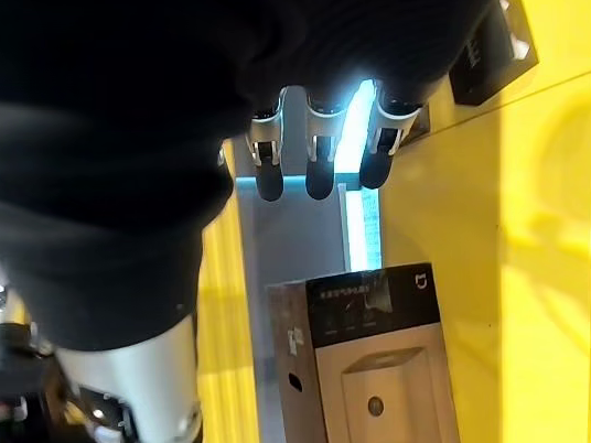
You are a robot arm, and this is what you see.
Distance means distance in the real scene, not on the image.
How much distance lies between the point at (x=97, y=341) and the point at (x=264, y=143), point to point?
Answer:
9.2 cm
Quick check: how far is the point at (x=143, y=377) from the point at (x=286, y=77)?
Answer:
7.9 cm
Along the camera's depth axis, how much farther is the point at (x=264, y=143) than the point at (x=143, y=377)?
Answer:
5.5 cm
